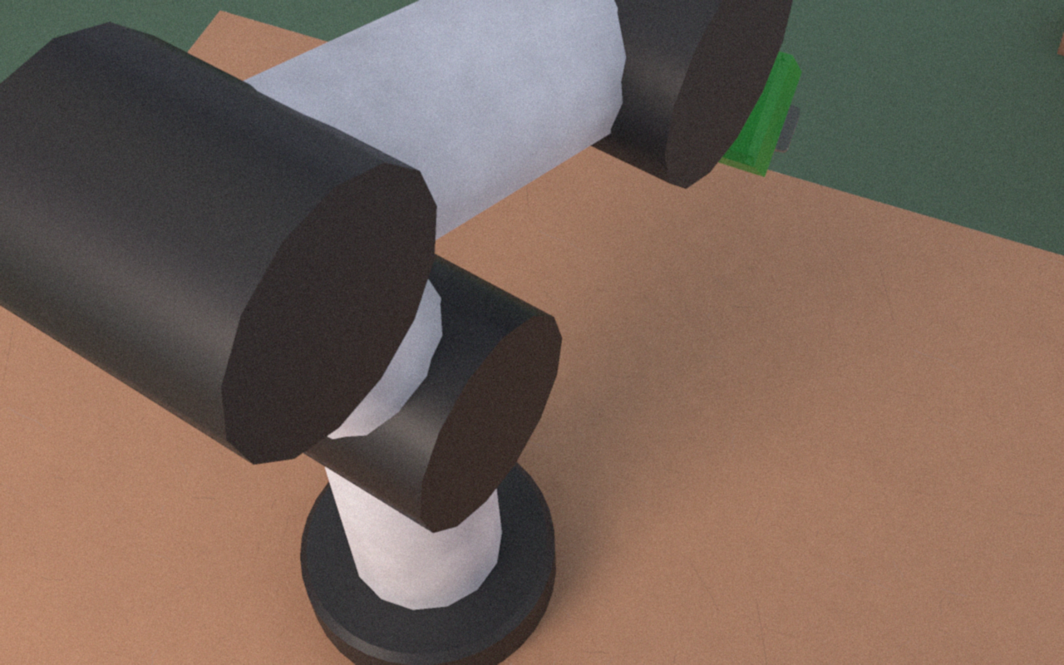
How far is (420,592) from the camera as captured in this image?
69.6 centimetres

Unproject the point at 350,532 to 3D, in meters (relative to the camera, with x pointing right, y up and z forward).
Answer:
(-0.085, -0.094, 0.675)

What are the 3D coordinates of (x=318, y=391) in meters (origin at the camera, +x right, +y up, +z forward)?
(-0.065, -0.018, 0.438)

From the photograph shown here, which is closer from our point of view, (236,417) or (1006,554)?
(236,417)

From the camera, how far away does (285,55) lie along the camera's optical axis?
986 millimetres

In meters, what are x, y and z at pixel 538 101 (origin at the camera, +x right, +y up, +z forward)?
(0.002, 0.079, 0.493)

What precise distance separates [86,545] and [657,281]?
0.359m

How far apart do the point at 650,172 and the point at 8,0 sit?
163.3cm

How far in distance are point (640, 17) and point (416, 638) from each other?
33.5cm

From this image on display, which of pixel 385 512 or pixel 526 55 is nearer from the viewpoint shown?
pixel 526 55

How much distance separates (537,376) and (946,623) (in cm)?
28.1

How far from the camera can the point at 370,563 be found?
0.683 meters

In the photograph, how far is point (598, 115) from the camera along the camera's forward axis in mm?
523

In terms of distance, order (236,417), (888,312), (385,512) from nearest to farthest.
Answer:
(236,417) → (385,512) → (888,312)

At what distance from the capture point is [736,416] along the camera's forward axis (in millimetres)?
809

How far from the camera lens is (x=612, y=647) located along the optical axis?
734 millimetres

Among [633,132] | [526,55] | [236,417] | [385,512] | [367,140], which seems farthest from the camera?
[385,512]

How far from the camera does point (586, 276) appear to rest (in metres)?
0.869

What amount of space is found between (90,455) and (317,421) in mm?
409

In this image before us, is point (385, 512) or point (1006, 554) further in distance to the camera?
point (1006, 554)

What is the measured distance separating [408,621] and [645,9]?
0.336 metres

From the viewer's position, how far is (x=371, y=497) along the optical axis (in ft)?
2.035

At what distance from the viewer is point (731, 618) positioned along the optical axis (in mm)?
740
